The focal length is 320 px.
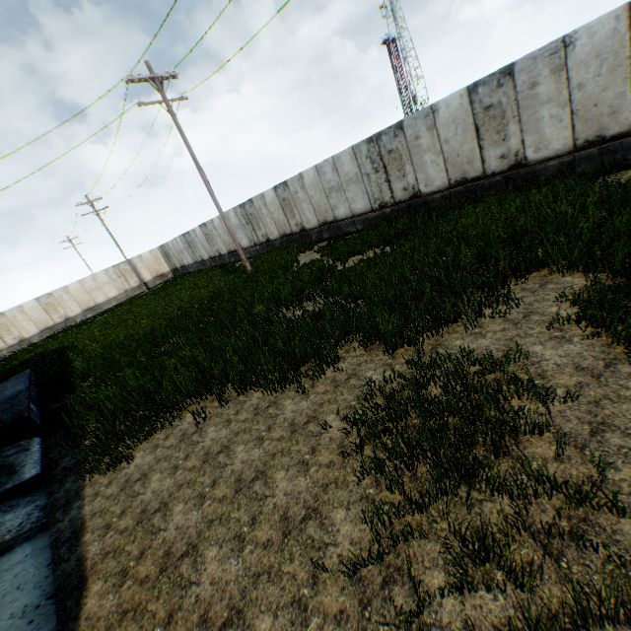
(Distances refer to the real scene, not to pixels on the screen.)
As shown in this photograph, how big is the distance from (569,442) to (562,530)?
0.95 m

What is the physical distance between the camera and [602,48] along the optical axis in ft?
26.1

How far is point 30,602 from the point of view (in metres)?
3.52

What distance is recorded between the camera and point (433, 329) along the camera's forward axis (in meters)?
5.36

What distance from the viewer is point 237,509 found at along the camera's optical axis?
11.9 feet

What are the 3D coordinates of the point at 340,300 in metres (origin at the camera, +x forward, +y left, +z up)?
(7.97, -0.64, 0.39)

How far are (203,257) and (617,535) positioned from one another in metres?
30.4

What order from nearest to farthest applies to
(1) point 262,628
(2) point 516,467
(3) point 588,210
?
1. (1) point 262,628
2. (2) point 516,467
3. (3) point 588,210

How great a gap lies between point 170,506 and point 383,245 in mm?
9575

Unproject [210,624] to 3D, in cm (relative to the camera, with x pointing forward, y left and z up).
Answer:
(267, 89, -262)

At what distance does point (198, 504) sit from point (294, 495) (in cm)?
135

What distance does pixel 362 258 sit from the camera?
34.9 feet

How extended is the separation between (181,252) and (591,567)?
3432 centimetres

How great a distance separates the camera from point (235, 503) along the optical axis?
147 inches

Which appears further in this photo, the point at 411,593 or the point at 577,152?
the point at 577,152

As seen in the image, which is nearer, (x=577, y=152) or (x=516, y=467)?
(x=516, y=467)

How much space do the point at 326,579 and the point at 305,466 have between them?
1.25 metres

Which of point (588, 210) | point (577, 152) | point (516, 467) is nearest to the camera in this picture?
point (516, 467)

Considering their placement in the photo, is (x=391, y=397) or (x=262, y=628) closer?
(x=262, y=628)

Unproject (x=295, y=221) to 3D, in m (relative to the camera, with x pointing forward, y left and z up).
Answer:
(18.56, 1.19, 5.54)

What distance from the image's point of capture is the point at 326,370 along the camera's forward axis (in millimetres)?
5453

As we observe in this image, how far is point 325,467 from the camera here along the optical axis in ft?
12.0

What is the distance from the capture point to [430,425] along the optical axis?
3.49 m
